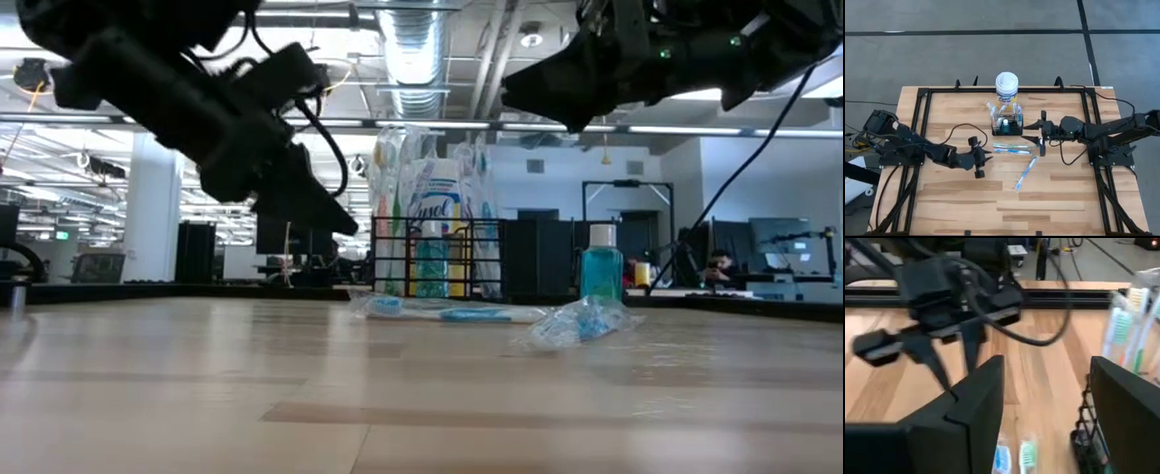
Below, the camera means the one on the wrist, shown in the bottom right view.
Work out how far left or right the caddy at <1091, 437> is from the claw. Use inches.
2.5 right
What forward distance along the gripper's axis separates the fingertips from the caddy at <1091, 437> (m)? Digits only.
0.139
